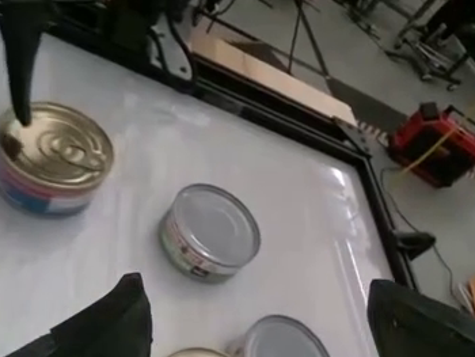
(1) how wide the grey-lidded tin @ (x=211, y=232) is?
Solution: Roughly 7.7 cm
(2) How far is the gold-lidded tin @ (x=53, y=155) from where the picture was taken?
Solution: Roughly 31.9 cm
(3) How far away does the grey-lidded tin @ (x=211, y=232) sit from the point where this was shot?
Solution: Roughly 36.7 cm
